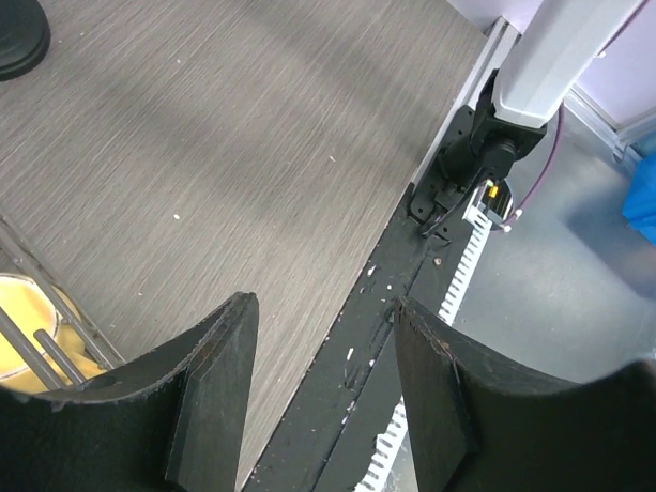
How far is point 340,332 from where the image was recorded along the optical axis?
1.450ft

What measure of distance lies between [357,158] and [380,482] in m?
0.353

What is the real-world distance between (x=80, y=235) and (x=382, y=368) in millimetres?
320

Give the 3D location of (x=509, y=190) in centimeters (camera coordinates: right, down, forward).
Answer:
(25.5, -7.7, 58.4)

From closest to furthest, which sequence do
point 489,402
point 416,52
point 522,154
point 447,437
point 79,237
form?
point 489,402 < point 447,437 < point 79,237 < point 522,154 < point 416,52

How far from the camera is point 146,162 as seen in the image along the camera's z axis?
409 millimetres

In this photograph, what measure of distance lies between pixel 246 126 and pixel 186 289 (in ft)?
0.613

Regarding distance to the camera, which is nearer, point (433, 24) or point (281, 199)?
point (281, 199)

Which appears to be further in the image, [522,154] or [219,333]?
[522,154]

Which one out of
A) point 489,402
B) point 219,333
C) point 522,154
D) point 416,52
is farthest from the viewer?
point 416,52

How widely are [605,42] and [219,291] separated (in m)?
0.378

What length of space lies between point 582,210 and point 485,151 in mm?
308

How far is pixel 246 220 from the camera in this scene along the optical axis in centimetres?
43.3

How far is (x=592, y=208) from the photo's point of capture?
2.100 ft

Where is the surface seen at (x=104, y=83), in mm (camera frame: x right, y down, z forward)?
(-219, -159, 412)

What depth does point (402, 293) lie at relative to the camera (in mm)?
481

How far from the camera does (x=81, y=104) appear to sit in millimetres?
400

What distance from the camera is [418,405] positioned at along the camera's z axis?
107mm

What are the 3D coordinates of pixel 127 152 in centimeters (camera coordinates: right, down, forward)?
(-19.3, -9.0, 40.5)

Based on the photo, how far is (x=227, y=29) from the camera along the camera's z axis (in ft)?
1.570

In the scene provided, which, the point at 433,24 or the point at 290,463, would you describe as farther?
the point at 433,24

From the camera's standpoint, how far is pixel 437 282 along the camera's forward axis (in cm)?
50.0

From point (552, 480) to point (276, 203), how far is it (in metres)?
0.414
